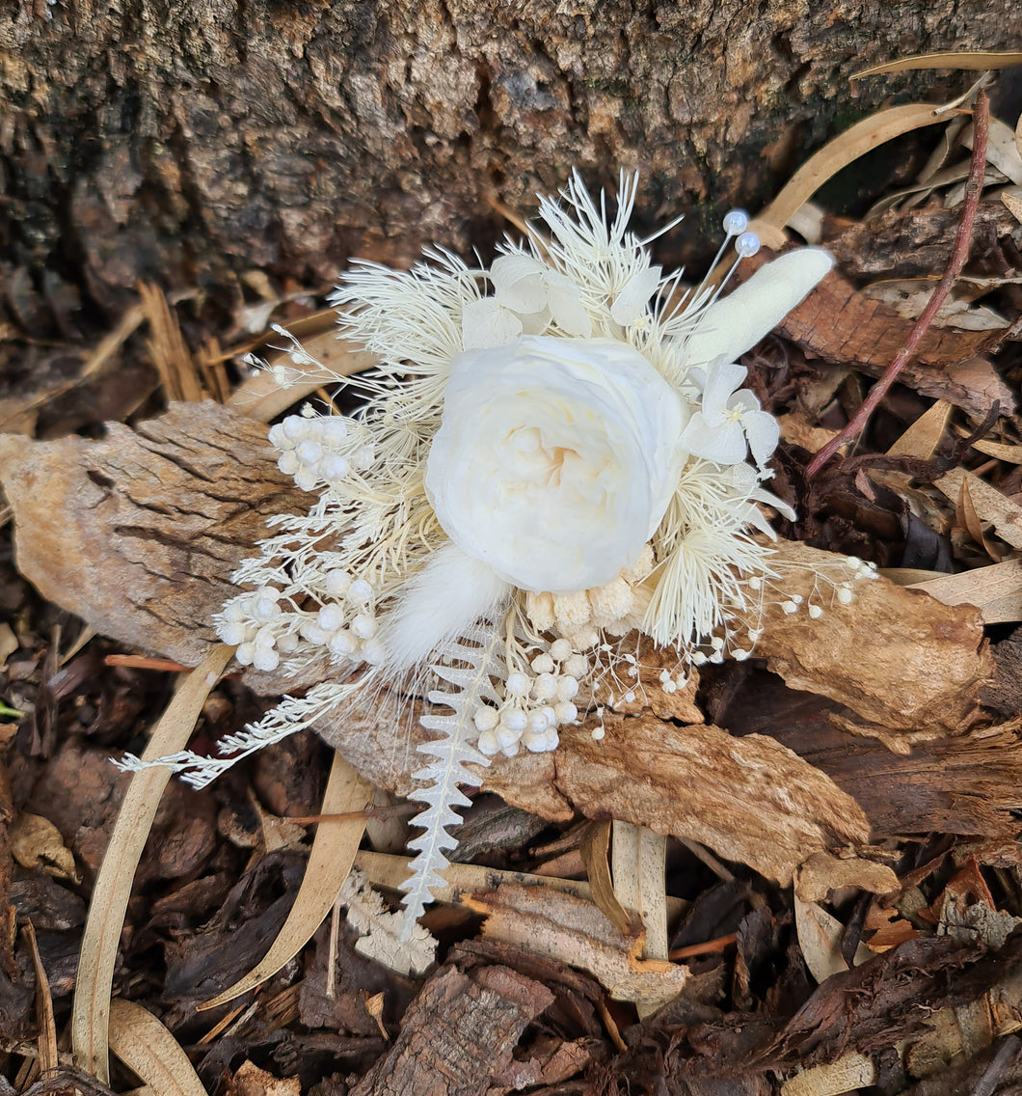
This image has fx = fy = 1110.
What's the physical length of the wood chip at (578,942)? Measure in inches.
2.0 in.
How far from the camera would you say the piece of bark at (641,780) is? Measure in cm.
25.5 cm.
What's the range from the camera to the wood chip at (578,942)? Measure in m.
0.262 m.
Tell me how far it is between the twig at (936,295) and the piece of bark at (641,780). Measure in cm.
12.7 cm.
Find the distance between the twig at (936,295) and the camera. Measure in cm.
24.5 cm.
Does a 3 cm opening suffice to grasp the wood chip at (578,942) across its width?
Yes.
